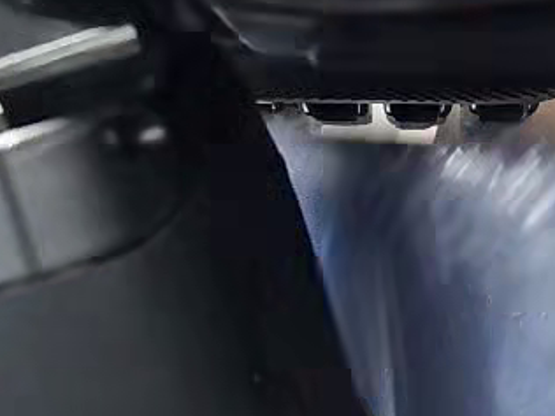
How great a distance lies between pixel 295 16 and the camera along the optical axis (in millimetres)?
56

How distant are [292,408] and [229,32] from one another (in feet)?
0.145

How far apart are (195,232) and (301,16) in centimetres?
2.5

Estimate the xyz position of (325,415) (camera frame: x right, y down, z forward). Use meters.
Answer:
(0.006, 0.027, 0.069)

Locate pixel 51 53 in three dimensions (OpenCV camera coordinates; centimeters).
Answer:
(-2.2, -1.5, 5.6)

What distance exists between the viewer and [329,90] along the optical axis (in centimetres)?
7.8

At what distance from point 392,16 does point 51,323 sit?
0.156 ft

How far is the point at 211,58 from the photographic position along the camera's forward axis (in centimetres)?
6.0

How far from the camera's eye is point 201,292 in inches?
2.29

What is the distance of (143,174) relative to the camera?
5.3 cm

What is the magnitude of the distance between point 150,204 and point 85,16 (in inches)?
0.76

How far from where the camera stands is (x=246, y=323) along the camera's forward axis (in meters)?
0.061

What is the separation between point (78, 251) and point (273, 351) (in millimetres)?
25

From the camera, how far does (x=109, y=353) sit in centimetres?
5.7

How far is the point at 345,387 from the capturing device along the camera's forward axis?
7.3cm

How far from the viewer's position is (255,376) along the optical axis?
61mm

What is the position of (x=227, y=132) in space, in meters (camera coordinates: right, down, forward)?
(-0.006, -0.008, 0.062)
